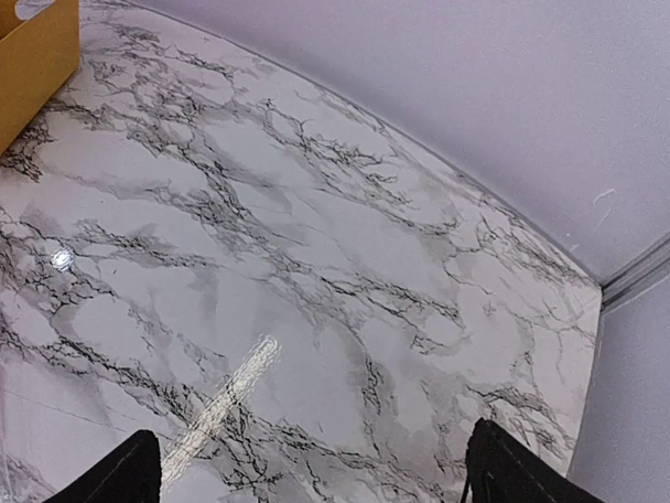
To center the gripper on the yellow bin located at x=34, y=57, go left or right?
Left.
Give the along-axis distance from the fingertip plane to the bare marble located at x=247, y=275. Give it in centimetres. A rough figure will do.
Approx. 19 cm.
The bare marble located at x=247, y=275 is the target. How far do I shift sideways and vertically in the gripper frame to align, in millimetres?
Left by 47 mm, down by 49 mm.
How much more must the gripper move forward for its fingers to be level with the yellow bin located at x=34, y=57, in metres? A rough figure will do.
Approx. 0.28 m.
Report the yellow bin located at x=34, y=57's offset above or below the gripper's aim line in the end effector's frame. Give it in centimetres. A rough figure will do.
Up by 15 cm.
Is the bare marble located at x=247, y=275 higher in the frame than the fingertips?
Yes.
